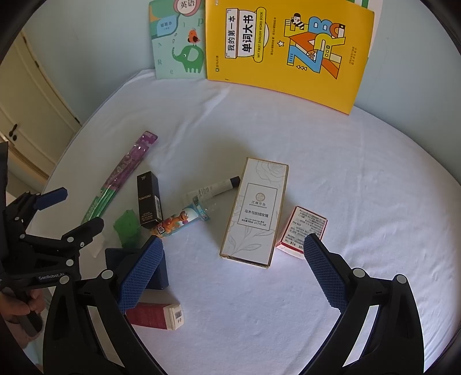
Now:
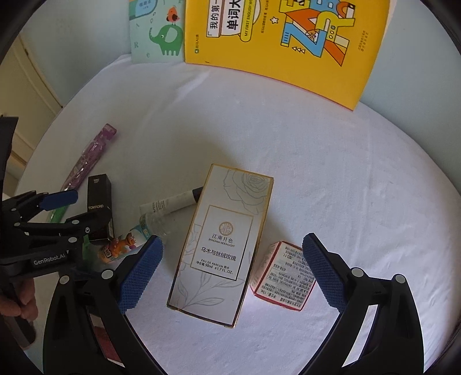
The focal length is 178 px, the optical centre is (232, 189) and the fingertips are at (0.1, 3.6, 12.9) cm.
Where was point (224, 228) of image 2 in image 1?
[259, 197]
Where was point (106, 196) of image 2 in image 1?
[153, 188]
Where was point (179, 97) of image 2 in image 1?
[208, 110]
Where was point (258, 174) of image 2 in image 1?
[277, 163]
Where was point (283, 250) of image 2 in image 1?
[298, 212]
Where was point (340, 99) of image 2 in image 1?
[337, 106]
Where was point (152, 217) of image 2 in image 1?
[202, 198]
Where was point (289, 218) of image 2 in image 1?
[300, 198]
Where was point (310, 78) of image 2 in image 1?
[312, 91]
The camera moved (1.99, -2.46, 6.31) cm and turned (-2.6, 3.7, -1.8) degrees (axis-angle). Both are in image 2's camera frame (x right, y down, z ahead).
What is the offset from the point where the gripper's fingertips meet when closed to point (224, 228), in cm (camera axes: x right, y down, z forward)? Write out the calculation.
Match in image 1: (259, 197)
Lens distortion: small
Corrected for the turn = (259, 197) rotated by (2.6, -3.7, 1.8) degrees = (247, 190)
Shift in y = 190 - 228 = -38 px
Pixels from centre = 190 - 189 = 1 px
Depth = (focal length * move down - pixels from centre * move ahead) / shift = (178 * (-2.46) - 1 * 6.31) / (-38) = (-437.88 - 6.31) / (-38) = -444.19 / (-38) = 11.7 cm
Right of the camera = (x - centre x) * depth / focal length = (224 - 232) * 11.7 / 178 = -0.5 cm
Down from the camera = (y - centre y) * depth / focal length = (228 - 189) * 11.7 / 178 = 2.6 cm
From the fingertips = (right, down, depth) - fingertips = (-0.5, 2.6, 11.7) - (0.1, 3.6, 12.9) = (-0.6, -1.0, -1.2) cm
Would the fingertips close on that exact spot? maybe
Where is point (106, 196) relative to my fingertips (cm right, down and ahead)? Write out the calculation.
Match in image 1: (153, 188)
Lens distortion: too large to triangulate
Depth ~ 15.7 cm
Right of the camera ~ -13.7 cm
Down from the camera ~ 0.8 cm
From the fingertips = (right, down, depth) - fingertips = (-13.7, 0.8, 15.7) - (0.1, 3.6, 12.9) = (-13.8, -2.8, 2.8) cm
Would the fingertips close on that exact spot? no
